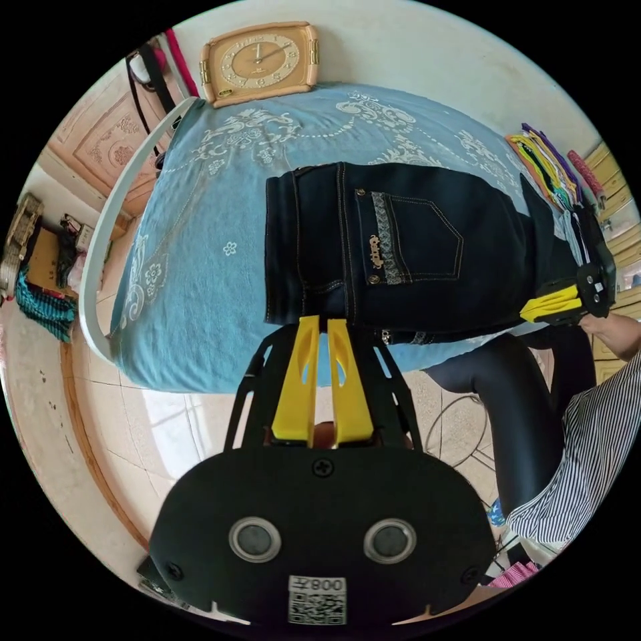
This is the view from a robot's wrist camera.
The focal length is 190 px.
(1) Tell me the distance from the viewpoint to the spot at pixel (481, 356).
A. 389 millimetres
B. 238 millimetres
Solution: A.
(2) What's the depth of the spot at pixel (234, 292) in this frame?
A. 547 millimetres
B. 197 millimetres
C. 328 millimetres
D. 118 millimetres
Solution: C.
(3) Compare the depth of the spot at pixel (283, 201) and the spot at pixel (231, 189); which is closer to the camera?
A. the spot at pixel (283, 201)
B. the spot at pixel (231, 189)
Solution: A.
